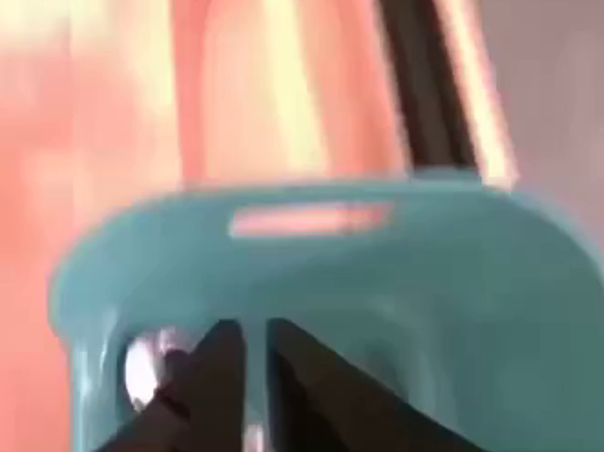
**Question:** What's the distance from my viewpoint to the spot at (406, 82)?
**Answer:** Approximately 26.5 cm

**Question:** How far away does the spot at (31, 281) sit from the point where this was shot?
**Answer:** Approximately 20.3 cm

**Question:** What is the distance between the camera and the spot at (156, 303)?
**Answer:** Approximately 19.6 cm

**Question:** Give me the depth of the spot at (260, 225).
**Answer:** Approximately 17.4 cm

